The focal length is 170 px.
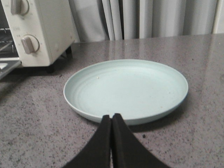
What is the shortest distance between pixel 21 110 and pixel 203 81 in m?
0.328

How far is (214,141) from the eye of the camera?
0.673 ft

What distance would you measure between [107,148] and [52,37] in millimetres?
352

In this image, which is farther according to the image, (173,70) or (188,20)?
(188,20)

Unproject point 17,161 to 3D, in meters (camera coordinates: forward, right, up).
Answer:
(0.195, -0.104, -0.086)

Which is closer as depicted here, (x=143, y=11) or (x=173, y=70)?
(x=173, y=70)

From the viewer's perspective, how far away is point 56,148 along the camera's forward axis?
208 mm

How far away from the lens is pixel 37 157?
0.654 ft

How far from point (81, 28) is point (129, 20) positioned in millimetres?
177

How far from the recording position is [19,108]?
287mm

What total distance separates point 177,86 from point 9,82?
13.38 inches

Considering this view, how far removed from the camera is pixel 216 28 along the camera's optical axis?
2.000ft

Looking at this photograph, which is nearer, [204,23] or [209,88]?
[209,88]

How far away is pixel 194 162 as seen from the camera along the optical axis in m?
0.183

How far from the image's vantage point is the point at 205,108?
0.261 meters

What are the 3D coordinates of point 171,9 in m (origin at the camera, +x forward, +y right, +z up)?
(0.588, 0.202, 0.253)

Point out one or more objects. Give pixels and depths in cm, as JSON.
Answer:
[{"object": "pale green plate", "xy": [126, 88], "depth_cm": 31.9}]

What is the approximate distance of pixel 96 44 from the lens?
617 millimetres
